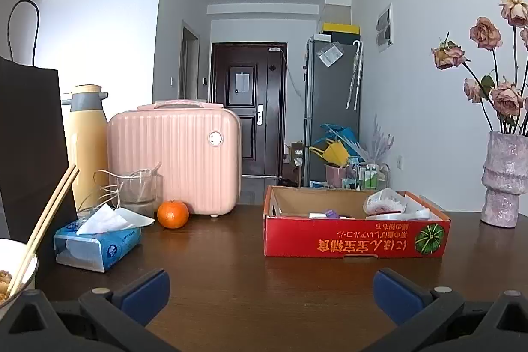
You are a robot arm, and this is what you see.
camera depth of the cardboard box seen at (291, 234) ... 506 mm.
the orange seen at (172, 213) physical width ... 65 mm.
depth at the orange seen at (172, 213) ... 607 mm.
